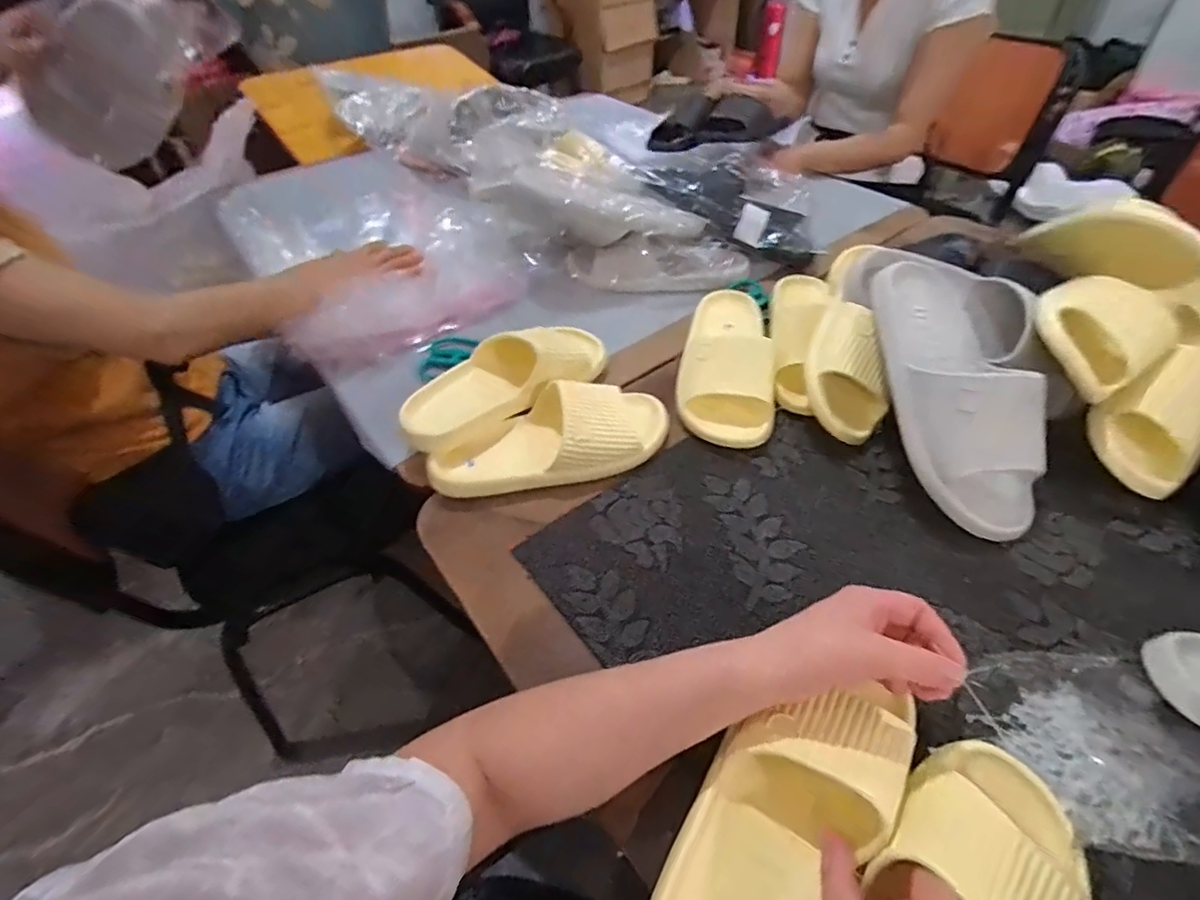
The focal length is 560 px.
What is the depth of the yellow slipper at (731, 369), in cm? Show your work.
Edges: (725, 290), (725, 447)
Actual span across the view ≈ 18.1 cm
Apparent span = 447 - 290 = 157 px
Distance = focal length * actual span / apparent span = 560 * 18.1 / 157 = 64.6 cm
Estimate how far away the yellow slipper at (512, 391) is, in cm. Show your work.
Edges: (405, 435), (594, 335)
Actual span across the view ≈ 23.8 cm
Apparent span = sqrt((594 - 405)^2 + (435 - 335)^2) = 214 px
Distance = focal length * actual span / apparent span = 560 * 23.8 / 214 = 62.3 cm
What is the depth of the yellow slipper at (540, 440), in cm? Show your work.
Edges: (426, 457), (669, 422)
Actual span across the view ≈ 25.3 cm
Apparent span = sqrt((669 - 426)^2 + (457 - 422)^2) = 246 px
Distance = focal length * actual span / apparent span = 560 * 25.3 / 246 = 57.6 cm
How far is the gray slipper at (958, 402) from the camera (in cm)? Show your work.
Edges: (940, 262), (998, 543)
Actual span across the view ≈ 26.8 cm
Apparent span = sqrt((998 - 940)^2 + (543 - 262)^2) = 287 px
Distance = focal length * actual span / apparent span = 560 * 26.8 / 287 = 52.3 cm
